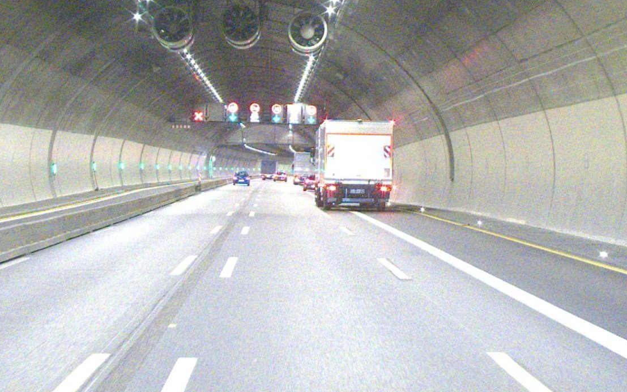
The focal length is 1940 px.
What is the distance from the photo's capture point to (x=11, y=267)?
28.9 metres

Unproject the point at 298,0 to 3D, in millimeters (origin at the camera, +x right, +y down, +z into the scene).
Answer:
(-597, -7563, 75404)

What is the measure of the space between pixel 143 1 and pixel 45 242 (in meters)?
35.6

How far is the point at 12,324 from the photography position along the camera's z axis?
18.7 m

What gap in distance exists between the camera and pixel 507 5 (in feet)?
151

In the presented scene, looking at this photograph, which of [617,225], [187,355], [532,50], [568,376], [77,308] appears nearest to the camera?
[568,376]

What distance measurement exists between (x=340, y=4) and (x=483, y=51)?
16.9m

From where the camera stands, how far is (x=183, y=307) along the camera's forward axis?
20478 mm

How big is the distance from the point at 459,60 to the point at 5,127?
617 inches

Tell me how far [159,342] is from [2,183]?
4975cm

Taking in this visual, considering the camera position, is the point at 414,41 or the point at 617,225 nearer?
the point at 617,225

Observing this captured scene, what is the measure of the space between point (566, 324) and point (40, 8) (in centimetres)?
3912

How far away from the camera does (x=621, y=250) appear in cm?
3528

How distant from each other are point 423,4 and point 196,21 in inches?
621

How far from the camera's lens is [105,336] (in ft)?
56.9

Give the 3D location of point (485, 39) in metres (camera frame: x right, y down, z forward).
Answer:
(4.84, -4.35, 54.58)

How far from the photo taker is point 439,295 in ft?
76.9

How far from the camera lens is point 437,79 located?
7406 centimetres

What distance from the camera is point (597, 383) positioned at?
1399cm

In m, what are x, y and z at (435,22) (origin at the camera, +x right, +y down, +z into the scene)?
(3.78, -5.34, 60.28)

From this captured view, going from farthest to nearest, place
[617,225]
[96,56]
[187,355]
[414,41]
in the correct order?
[96,56] → [414,41] → [617,225] → [187,355]

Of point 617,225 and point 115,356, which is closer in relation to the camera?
point 115,356

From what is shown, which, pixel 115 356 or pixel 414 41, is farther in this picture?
pixel 414 41
